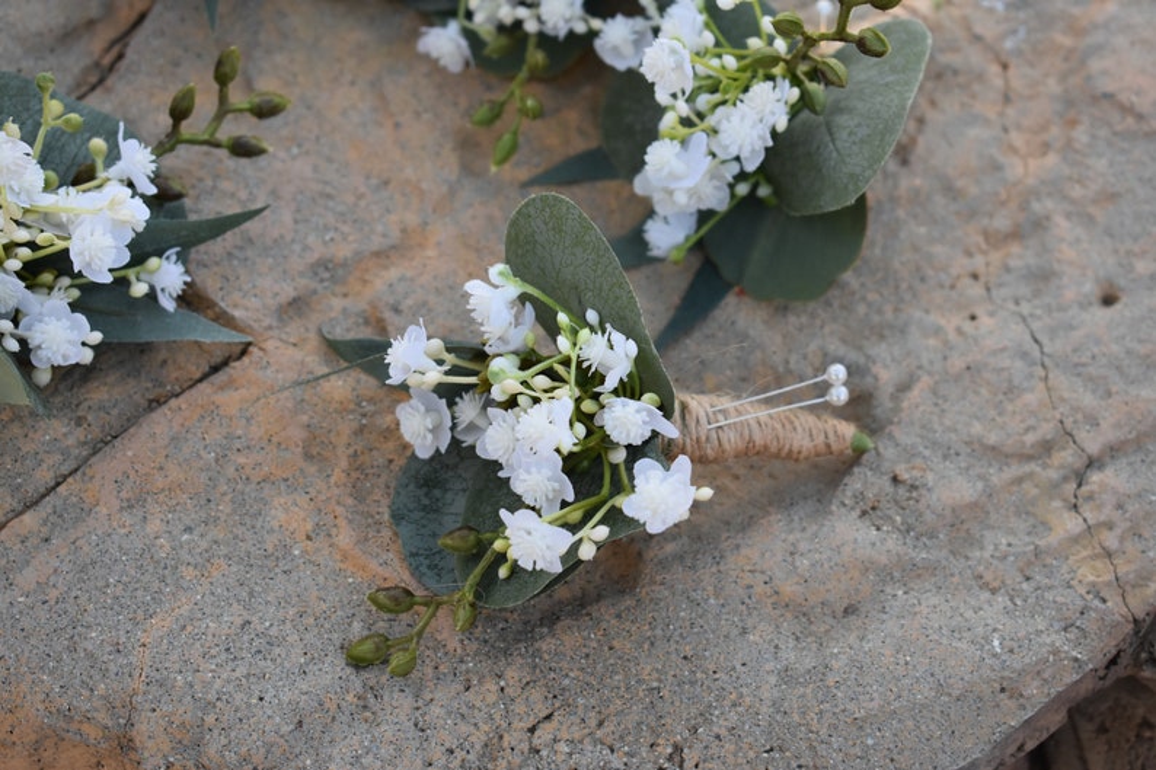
What size is the green leaf at pixel column 581, row 277 along its longest edge?
a) 9 cm
b) 3 cm
c) 5 cm
c
the depth at the jute twine?
a) 6 cm
b) 22 cm
c) 11 cm
d) 43 cm
d
how wide would u say the jute twine is
A rough figure will do.
1 cm
What's the distance from my viewpoint to the green leaf at pixel column 581, row 277?
a) 97 cm
b) 40 cm
c) 62 cm
b
What is the longest measurement of the jute twine?
a) 2 cm
b) 4 cm
b
To pick up the white flower cluster at pixel column 543, row 422, how wide is it across?
a) 4 cm
b) 11 cm
c) 7 cm
c
